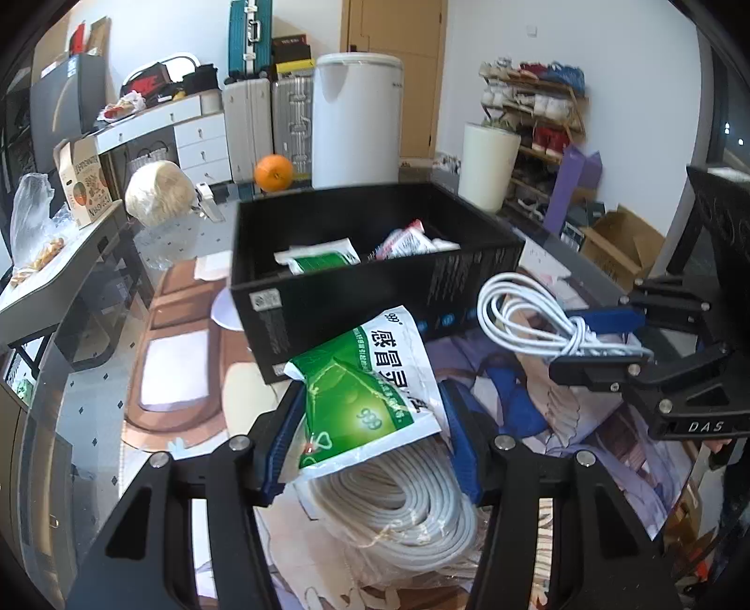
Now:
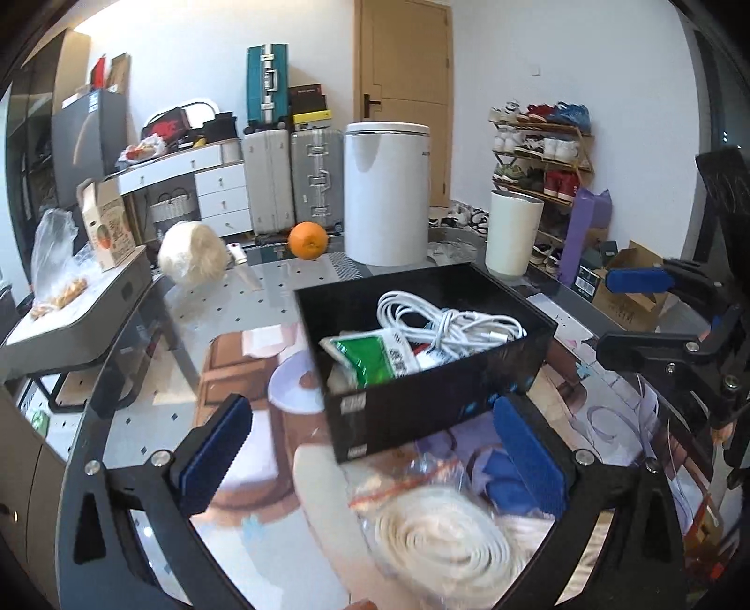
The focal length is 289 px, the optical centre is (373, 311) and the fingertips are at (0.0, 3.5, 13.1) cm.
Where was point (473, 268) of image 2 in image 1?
[435, 186]
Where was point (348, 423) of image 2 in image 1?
[265, 327]
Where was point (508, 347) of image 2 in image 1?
[461, 254]
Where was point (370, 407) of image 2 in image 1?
[288, 307]
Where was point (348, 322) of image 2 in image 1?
[296, 235]
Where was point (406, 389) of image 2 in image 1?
[328, 285]
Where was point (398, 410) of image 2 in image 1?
[323, 310]
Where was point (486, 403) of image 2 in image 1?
[440, 324]
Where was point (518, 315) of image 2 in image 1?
[480, 233]
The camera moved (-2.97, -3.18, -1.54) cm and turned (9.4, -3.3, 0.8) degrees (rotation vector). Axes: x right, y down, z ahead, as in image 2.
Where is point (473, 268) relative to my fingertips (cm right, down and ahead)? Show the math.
Same point in image 1: (435, 186)
Lens distortion: too large to triangulate
Depth by eye ≈ 27.0 cm
Right of the camera ≈ 9.8 cm
Down from the camera ≈ -4.3 cm
Offset = (right, down, depth) - fingertips = (9.8, -4.3, 27.0) - (0.0, 3.5, 13.1) = (9.8, -7.8, 13.9) cm
If I closed now, would that point be between the fingertips? no
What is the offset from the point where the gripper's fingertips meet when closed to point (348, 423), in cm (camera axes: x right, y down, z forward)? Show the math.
Same point in image 1: (265, 327)
Lens distortion: small
Corrected for the turn = (265, 327) rotated by (-9.4, 3.3, -0.8) degrees = (282, 376)
Shift in x = 282 - 348 = -66 px
Pixels from centre = 282 - 373 = -91 px
Depth = (focal length · move right - pixels from centre · move ahead) / shift = (289 · (-2.97) - (-91) · (-1.54)) / (-66) = (-858.33 - 140.14) / (-66) = -998.47 / (-66) = 15.1 cm
Right of the camera ≈ -1.4 cm
Down from the camera ≈ 6.2 cm
Offset = (right, down, depth) - fingertips = (-1.4, 6.2, 15.1) - (0.0, 3.5, 13.1) = (-1.4, 2.7, 2.0) cm
If I closed now, would that point be between the fingertips? no
